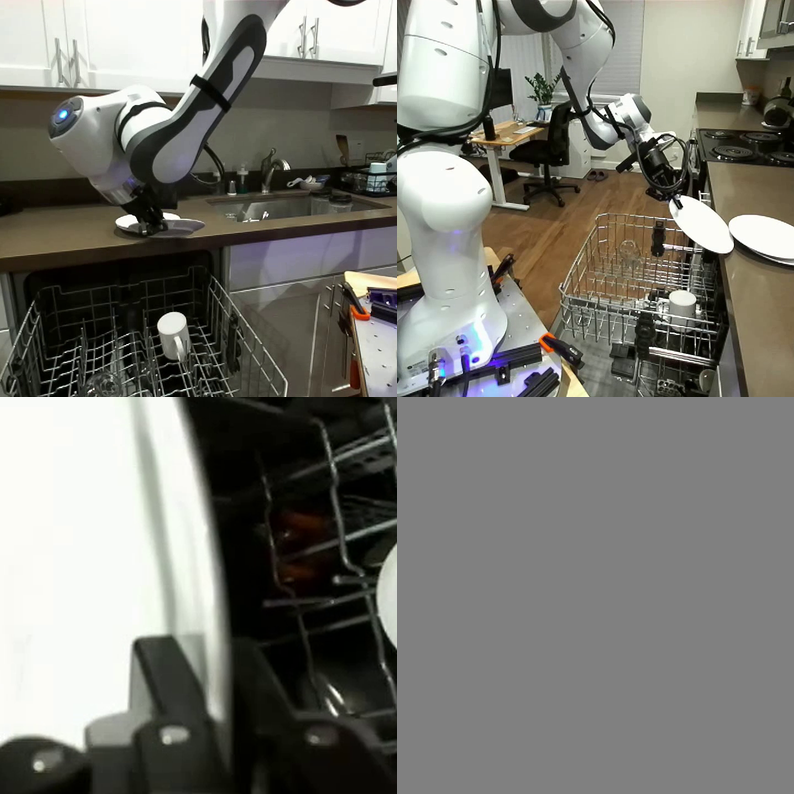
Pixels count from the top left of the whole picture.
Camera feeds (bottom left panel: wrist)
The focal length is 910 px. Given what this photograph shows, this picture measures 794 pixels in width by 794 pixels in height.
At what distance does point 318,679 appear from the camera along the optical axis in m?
0.61

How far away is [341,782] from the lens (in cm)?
12.2

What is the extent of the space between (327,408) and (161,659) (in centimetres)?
45.2

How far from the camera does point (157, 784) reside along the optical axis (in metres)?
0.12

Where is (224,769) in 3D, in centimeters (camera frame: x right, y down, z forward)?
(0.3, 2.3, 12.3)

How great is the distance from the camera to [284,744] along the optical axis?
137 millimetres

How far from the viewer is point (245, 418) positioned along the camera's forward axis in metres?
0.56

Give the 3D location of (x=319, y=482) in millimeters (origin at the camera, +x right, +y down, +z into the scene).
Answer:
(77, -74, 622)

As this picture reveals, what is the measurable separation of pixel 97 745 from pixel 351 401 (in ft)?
1.58

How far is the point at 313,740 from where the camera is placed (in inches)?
5.30

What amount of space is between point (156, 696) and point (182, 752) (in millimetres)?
20

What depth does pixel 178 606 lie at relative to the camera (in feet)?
0.54

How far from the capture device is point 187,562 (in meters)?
0.16

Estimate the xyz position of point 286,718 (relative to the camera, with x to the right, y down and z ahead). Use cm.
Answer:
(1.3, 1.9, 14.4)

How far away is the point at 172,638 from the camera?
0.550ft

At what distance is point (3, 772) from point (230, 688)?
0.166ft

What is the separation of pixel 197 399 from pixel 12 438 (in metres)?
0.29
